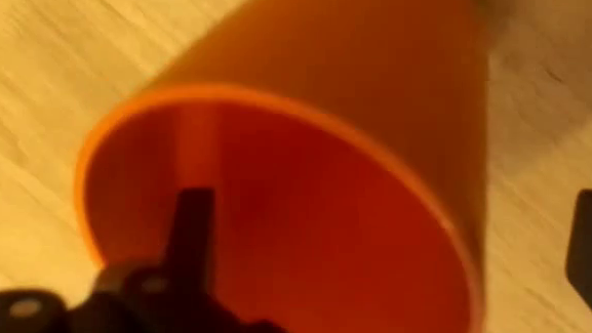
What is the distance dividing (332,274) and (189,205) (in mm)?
43

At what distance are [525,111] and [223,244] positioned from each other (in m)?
0.088

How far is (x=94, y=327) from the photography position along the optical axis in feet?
0.375

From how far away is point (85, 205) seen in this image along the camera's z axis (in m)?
0.139

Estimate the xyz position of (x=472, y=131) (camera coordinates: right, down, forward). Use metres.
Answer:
(0.032, -0.006, 0.140)

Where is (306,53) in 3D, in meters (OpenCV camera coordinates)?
(0.002, -0.019, 0.125)

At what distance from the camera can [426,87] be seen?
0.132m

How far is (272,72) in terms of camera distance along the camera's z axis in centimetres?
11.9

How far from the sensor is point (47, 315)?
107mm

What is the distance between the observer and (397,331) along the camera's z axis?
15.6cm

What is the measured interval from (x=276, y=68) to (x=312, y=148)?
0.072m

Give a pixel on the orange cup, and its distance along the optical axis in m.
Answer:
[318,148], 0.192 m

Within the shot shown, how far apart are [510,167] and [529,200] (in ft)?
0.041

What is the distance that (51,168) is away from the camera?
0.269m

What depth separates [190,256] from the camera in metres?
0.129

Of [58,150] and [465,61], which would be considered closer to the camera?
[465,61]

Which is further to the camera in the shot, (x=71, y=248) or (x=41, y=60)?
(x=71, y=248)

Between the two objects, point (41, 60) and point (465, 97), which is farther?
point (41, 60)
